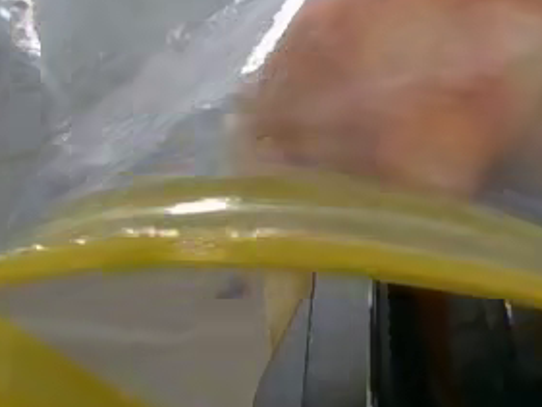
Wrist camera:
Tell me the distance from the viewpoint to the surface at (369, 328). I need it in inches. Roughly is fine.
about 3 inches

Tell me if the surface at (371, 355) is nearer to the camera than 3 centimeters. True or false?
false

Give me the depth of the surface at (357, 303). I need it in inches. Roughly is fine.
about 3 inches

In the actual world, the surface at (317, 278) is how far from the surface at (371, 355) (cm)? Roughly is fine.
about 1 centimeter

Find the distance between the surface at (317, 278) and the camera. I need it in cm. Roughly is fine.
about 7 centimeters

